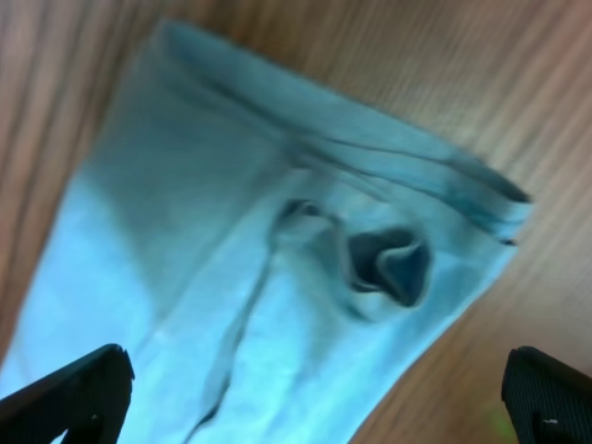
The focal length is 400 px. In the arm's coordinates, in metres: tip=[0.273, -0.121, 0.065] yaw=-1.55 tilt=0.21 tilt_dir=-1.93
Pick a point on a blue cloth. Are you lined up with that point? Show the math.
Blue cloth: pixel (284, 232)
Spot straight below the gripper: (283, 227)
Offset right in the picture ≈ 0.000 m
Offset up in the picture ≈ -0.002 m
Picture right, in the arm's axes = (cos(yaw), sin(yaw)) = (cos(-1.55), sin(-1.55)) = (0.021, -1.000)
Picture up, in the arm's axes = (-sin(yaw), cos(yaw)) = (1.000, 0.021)
Move = offset right * picture right + offset up * picture up = 0.000 * (0.021, -1.000) + (-0.002) * (1.000, 0.021) = (-0.002, 0.000) m
New position = tip + move = (0.273, -0.121) + (-0.002, 0.000) = (0.271, -0.121) m
Length of the move = sqrt((-0.002)^2 + 0.000^2) = 0.002 m
Lined up (within 0.02 m)? 0.002 < 0.02, so yes
